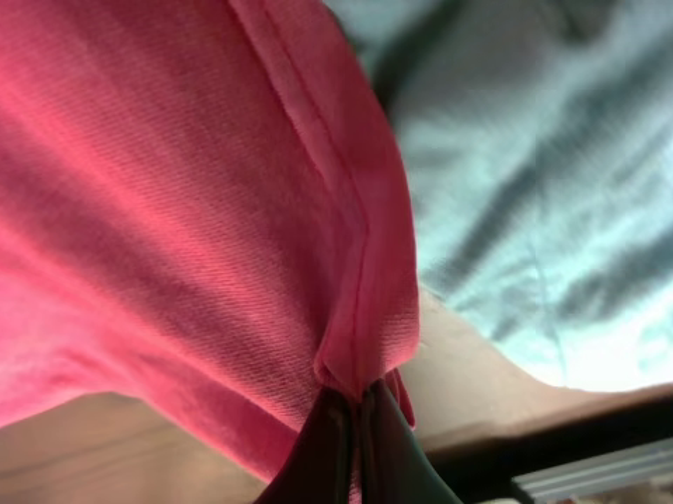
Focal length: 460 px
Which is closest to the camera between the point at (145,80) and the pale blue shirt at (581,168)?
=> the point at (145,80)
What's the z-distance of the point at (159,217) from the camera?
=> roughly 12.4 cm
What's the range from the camera to the point at (391,130)?
=> roughly 12.2 cm
When you look at this photo, can you tell me which of the two, the point at (589,312) or the point at (103,221), is positioned farther away from the camera that took it?
=> the point at (589,312)
